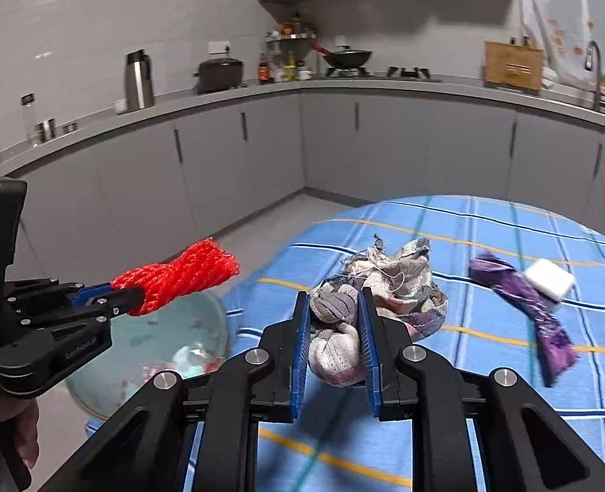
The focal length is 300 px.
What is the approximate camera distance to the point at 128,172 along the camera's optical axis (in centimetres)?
108.7

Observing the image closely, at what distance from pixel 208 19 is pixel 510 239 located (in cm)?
212.1

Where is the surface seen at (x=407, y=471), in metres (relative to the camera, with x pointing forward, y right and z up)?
(0.150, 0.064, -0.151)

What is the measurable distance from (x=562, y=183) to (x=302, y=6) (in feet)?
7.315

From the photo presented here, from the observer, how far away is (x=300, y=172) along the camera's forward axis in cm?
192.5

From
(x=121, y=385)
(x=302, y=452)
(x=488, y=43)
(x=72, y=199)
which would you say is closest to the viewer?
(x=302, y=452)

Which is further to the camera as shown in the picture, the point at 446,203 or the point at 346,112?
the point at 346,112

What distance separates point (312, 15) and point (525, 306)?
8.069 feet

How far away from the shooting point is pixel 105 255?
1.119 meters

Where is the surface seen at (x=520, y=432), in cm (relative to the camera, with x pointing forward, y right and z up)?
(4.3, 4.5, -4.2)

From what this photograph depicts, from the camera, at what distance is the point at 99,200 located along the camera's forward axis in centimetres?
102.3

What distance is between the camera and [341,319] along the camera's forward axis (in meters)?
0.122

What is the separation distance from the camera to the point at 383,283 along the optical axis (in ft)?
0.433

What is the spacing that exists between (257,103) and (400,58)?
1017mm

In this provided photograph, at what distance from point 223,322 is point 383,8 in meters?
2.161

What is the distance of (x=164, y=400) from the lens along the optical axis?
0.203 ft

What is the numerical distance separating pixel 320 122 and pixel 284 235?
70.2 centimetres

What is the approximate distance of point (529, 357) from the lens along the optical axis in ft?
0.687

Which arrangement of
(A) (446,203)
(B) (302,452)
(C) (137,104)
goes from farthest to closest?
(C) (137,104) → (A) (446,203) → (B) (302,452)

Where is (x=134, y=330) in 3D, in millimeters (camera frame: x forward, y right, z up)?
(388, -250, -128)

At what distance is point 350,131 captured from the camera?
158.9 centimetres

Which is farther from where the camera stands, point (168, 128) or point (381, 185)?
point (381, 185)

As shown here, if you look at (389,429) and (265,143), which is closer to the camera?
(389,429)
